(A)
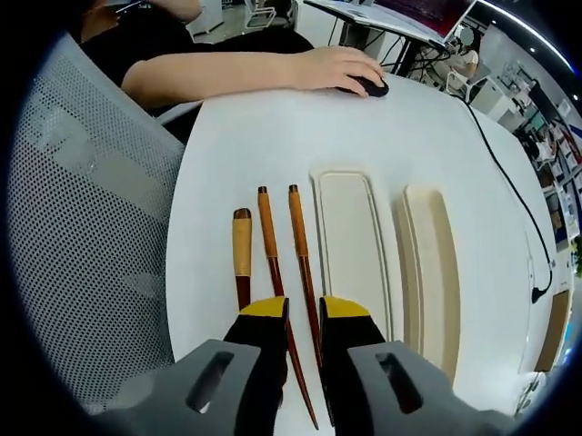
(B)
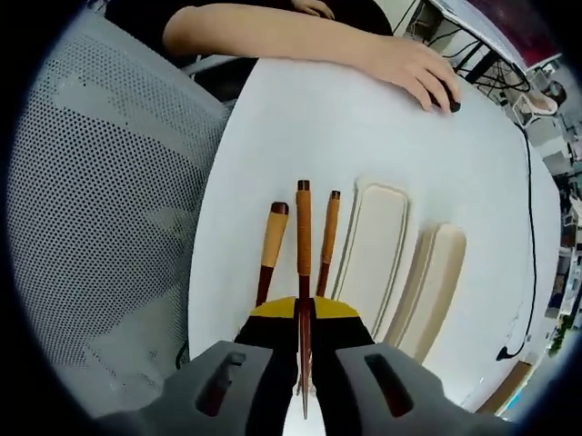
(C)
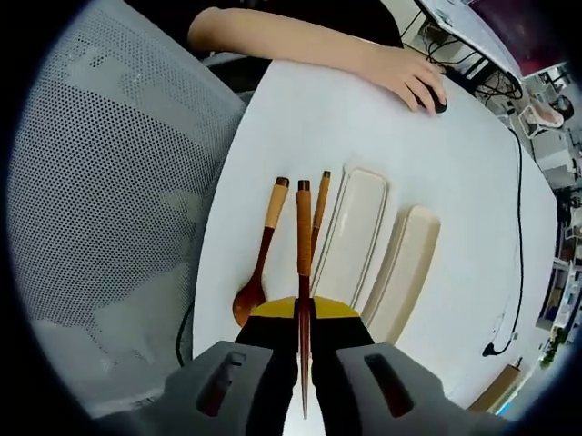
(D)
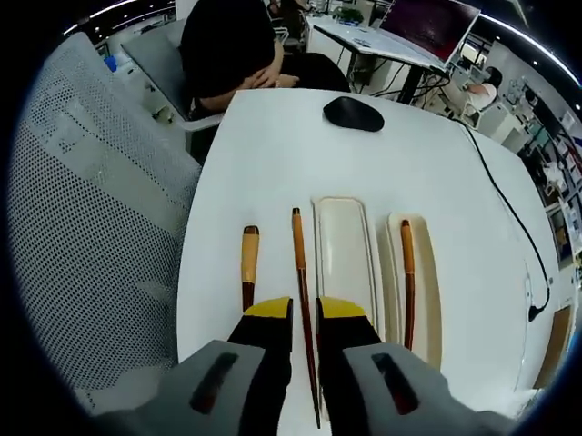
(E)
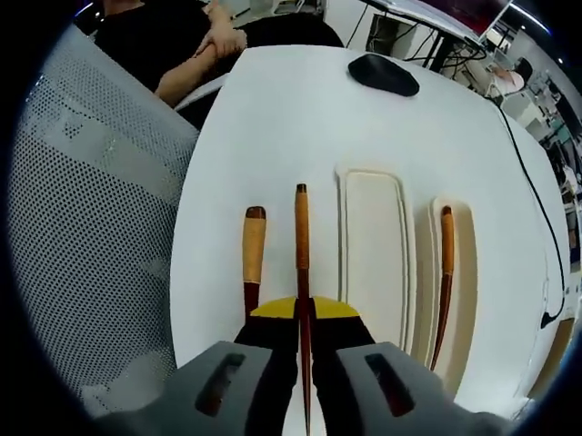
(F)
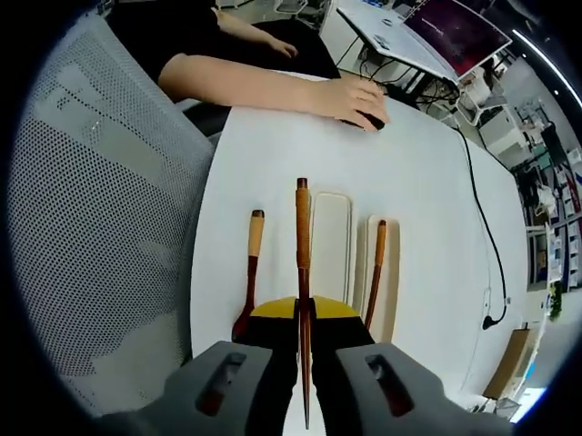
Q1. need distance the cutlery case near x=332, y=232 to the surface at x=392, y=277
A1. around 10.4 centimeters

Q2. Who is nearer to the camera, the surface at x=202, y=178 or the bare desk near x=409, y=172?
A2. the surface at x=202, y=178

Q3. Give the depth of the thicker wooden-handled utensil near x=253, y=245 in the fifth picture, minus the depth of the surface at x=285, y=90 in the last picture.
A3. -12.6 centimeters

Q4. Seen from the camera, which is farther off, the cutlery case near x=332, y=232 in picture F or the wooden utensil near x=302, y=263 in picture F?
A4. the cutlery case

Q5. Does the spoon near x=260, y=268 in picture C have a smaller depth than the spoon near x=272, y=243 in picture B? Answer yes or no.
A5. no

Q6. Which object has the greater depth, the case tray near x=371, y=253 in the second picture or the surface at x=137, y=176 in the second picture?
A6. the case tray near x=371, y=253 in the second picture

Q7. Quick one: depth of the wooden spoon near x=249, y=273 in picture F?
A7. around 20.5 centimeters

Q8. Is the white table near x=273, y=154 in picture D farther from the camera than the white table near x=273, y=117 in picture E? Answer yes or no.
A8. yes

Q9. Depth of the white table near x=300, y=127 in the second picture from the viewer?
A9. around 17.3 centimeters

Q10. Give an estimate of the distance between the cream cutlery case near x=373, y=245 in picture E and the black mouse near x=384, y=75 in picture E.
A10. around 21.8 centimeters

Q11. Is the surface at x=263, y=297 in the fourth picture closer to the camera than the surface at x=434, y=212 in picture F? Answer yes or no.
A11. yes

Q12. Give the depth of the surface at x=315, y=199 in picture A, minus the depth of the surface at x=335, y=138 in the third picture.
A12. -4.4 centimeters

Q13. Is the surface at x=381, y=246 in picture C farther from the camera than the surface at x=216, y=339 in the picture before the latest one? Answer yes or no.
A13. yes

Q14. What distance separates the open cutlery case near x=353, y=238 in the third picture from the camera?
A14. around 20.5 centimeters

